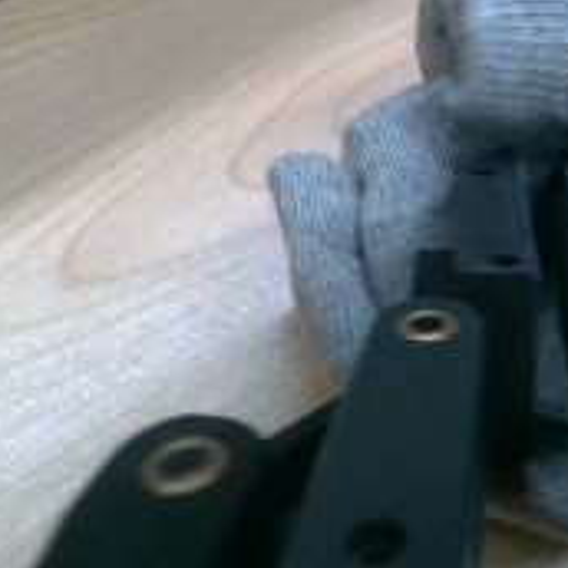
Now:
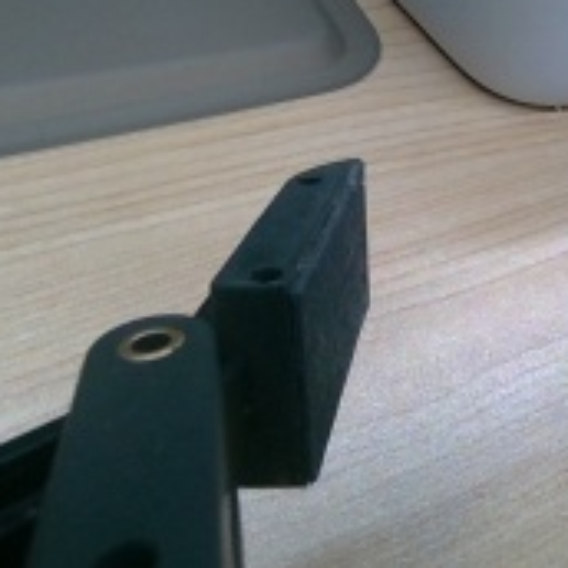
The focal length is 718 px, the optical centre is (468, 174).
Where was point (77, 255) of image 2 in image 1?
out of view
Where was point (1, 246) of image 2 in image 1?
out of view
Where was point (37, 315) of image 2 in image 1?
out of view
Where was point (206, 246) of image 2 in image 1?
out of view
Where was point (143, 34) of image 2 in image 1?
out of view
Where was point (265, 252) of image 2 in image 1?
on the gripper
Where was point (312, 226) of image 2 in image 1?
on the gripper
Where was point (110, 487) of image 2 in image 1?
on the gripper
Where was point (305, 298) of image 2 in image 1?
on the gripper
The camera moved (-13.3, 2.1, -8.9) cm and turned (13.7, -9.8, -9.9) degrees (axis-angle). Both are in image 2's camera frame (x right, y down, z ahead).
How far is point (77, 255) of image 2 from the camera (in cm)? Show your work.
Same point in image 1: out of view, so can't triangulate
Depth: about 14.7 cm
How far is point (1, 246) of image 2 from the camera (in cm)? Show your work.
Same point in image 1: out of view, so can't triangulate
Depth: about 14.5 cm
